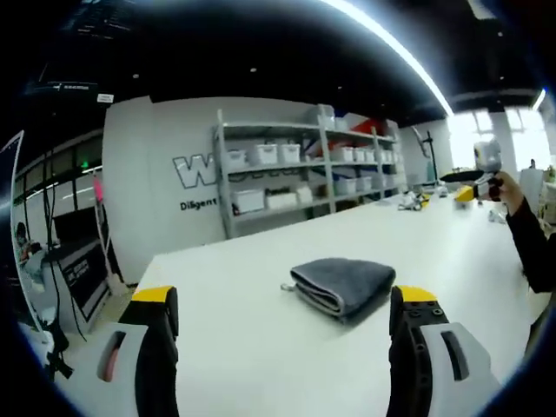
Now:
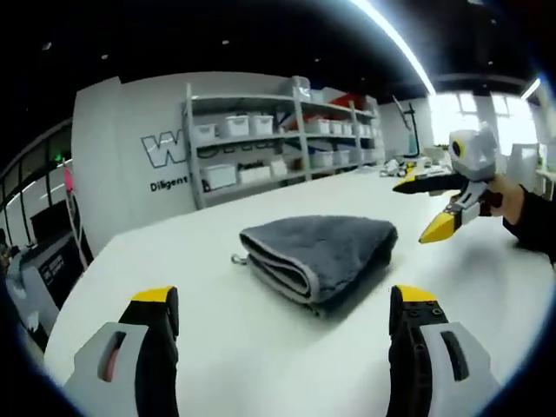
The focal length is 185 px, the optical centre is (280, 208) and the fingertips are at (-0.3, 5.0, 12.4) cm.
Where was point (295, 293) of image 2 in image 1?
[330, 309]
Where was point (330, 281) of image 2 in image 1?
[351, 303]
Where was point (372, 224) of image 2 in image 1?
[378, 268]
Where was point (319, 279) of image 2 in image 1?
[344, 301]
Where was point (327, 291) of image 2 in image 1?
[349, 308]
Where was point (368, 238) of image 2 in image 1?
[376, 277]
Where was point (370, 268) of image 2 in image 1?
[379, 296]
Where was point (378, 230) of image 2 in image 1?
[382, 272]
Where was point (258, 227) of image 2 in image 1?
[302, 265]
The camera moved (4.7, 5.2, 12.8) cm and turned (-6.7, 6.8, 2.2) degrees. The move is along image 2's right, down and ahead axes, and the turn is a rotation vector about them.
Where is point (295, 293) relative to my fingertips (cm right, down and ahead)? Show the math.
Same point in image 1: (330, 309)
Lens distortion: too large to triangulate
Depth by eye ≈ 18.8 cm
Right of the camera ≈ 1.6 cm
Down from the camera ≈ 9.4 cm
From the fingertips = (right, down, depth) - fingertips = (1.6, 9.4, 18.8) - (-0.3, 5.0, 12.4) = (1.9, 4.4, 6.4) cm
Between the fingers? no
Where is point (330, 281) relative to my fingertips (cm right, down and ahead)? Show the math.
Same point in image 1: (351, 303)
Lens distortion: too large to triangulate
Depth by eye ≈ 16.5 cm
Right of the camera ≈ 4.8 cm
Down from the camera ≈ 7.2 cm
From the fingertips = (right, down, depth) - fingertips = (4.8, 7.2, 16.5) - (-0.3, 5.0, 12.4) = (5.1, 2.2, 4.1) cm
Between the fingers? no
